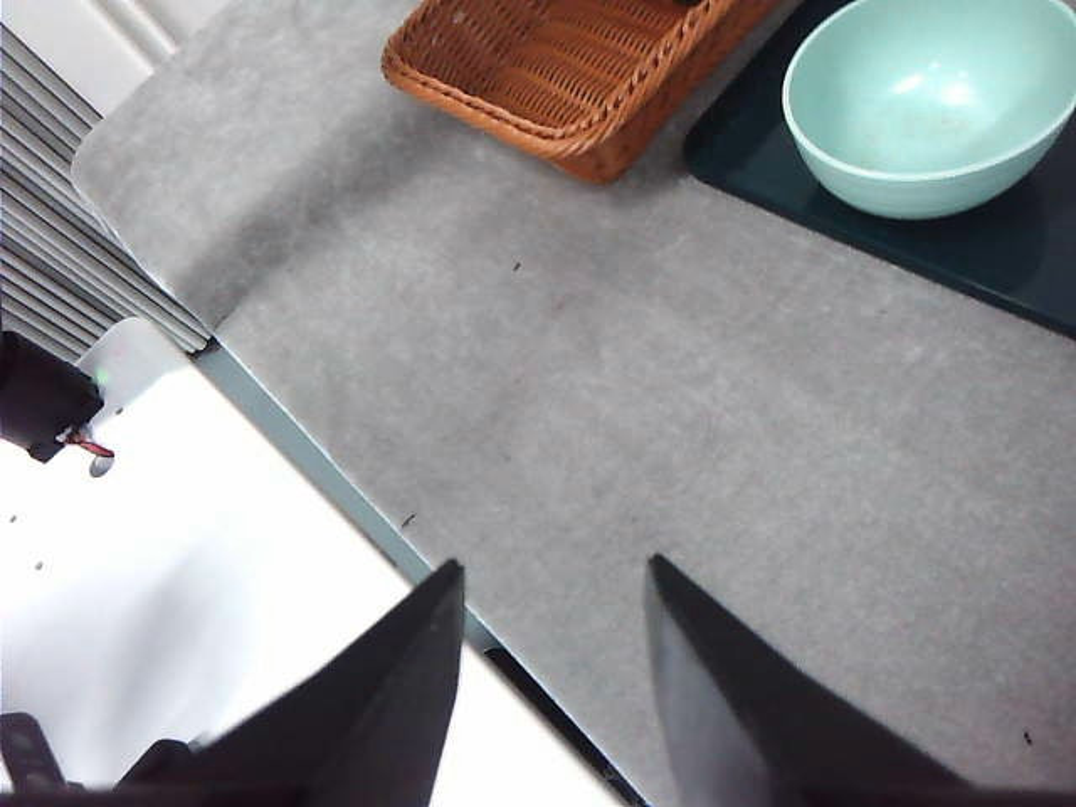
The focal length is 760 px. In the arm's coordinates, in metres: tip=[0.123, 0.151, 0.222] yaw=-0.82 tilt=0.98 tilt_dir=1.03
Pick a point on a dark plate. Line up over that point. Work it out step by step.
Dark plate: pixel (994, 253)
Spot straight below the gripper: (757, 746)
Offset right in the image ~ 0.131 m
Offset up in the image ~ 0.194 m
Image right, in the arm's axes = (cos(yaw), sin(yaw)) = (cos(-0.82), sin(-0.82)) = (0.682, -0.731)
Image up, in the arm's axes = (-sin(yaw), cos(yaw)) = (0.731, 0.682)
Move = offset right * image right + offset up * image up = 0.131 * (0.682, -0.731) + 0.194 * (0.731, 0.682) = (0.231, 0.037) m
Goal = tip + move = (0.123, 0.151) + (0.231, 0.037) = (0.354, 0.188) m
Distance to move = sqrt(0.231**2 + 0.037**2) = 0.234 m
Lined up before the move (within 0.02 m)? 0.234 >= 0.02, so no
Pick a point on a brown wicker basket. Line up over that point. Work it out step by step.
Brown wicker basket: pixel (562, 68)
Spot straight below the gripper: (757, 746)
Offset right in the image ~ -0.065 m
Offset up in the image ~ 0.401 m
Image right, in the arm's axes = (cos(yaw), sin(yaw)) = (cos(-0.82), sin(-0.82)) = (0.682, -0.731)
Image up, in the arm's axes = (-sin(yaw), cos(yaw)) = (0.731, 0.682)
Move = offset right * image right + offset up * image up = -0.065 * (0.682, -0.731) + 0.401 * (0.731, 0.682) = (0.249, 0.321) m
Goal = tip + move = (0.123, 0.151) + (0.249, 0.321) = (0.372, 0.472) m
Distance to move = sqrt(0.249**2 + 0.321**2) = 0.406 m
Lined up before the move (within 0.02 m)? 0.406 >= 0.02, so no
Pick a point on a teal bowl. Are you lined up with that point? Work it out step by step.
Teal bowl: pixel (932, 103)
Spot straight below the gripper: (757, 746)
Offset right in the image ~ 0.127 m
Offset up in the image ~ 0.285 m
Image right, in the arm's axes = (cos(yaw), sin(yaw)) = (cos(-0.82), sin(-0.82)) = (0.682, -0.731)
Image up, in the arm's axes = (-sin(yaw), cos(yaw)) = (0.731, 0.682)
Move = offset right * image right + offset up * image up = 0.127 * (0.682, -0.731) + 0.285 * (0.731, 0.682) = (0.295, 0.102) m
Goal = tip + move = (0.123, 0.151) + (0.295, 0.102) = (0.418, 0.253) m
Distance to move = sqrt(0.295**2 + 0.102**2) = 0.312 m
Lined up (within 0.02 m)? 0.312 >= 0.02, so no
